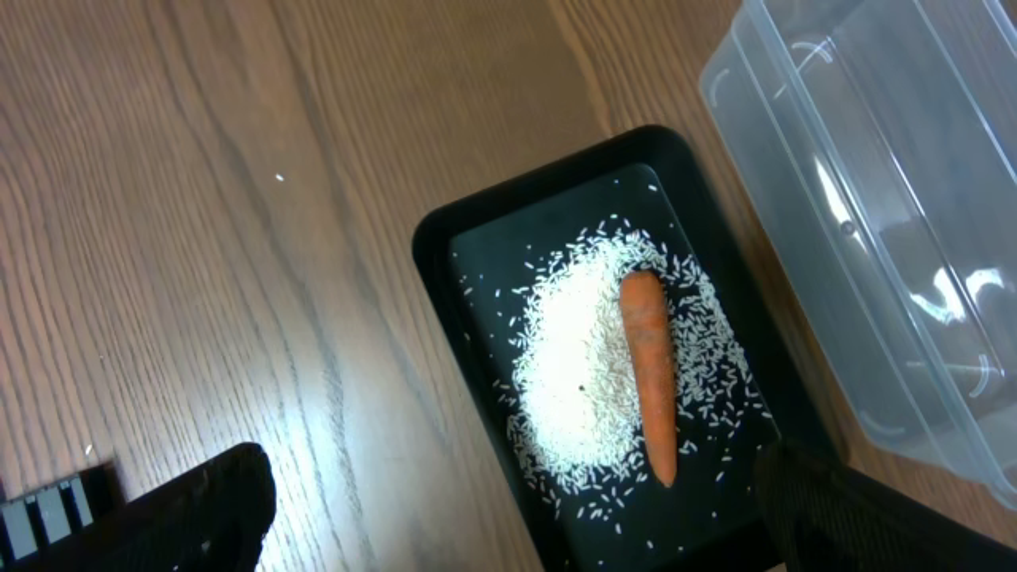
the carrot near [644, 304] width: 2.4 cm
